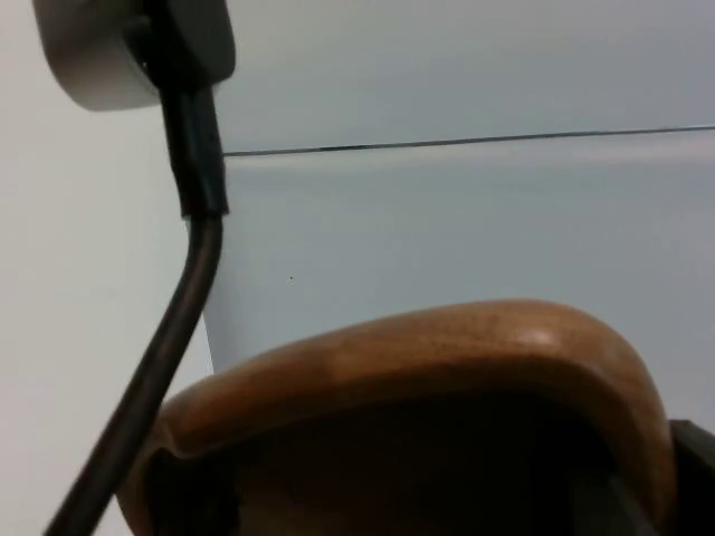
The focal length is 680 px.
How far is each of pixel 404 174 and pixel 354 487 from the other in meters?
0.437

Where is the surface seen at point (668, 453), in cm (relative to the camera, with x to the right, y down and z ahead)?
(4.9, 2.6, 10.7)

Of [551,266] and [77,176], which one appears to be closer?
[77,176]

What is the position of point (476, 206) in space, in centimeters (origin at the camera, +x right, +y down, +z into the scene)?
(9.3, -6.3, 52.7)

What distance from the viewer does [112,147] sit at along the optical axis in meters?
0.505

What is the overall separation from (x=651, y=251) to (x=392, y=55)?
0.784ft

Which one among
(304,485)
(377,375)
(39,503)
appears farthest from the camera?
(39,503)

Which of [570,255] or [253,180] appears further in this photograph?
[253,180]

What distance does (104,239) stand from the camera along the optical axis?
0.497 metres

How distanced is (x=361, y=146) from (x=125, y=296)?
21.5cm

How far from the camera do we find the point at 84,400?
1.570 ft

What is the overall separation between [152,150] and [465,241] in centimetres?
26.1

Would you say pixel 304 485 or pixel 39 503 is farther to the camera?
pixel 39 503

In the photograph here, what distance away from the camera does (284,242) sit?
23.43 inches

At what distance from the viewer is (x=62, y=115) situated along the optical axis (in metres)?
0.457

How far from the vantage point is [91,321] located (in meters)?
0.484

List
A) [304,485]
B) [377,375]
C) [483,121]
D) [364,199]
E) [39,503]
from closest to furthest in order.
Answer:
1. [377,375]
2. [304,485]
3. [39,503]
4. [483,121]
5. [364,199]

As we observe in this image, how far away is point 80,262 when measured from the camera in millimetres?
475

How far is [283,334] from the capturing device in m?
0.631

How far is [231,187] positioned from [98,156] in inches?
4.99

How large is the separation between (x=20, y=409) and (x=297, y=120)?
0.292 m

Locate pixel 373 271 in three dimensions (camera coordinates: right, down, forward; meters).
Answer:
(0.015, -0.013, 0.576)

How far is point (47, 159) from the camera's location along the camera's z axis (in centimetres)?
44.6
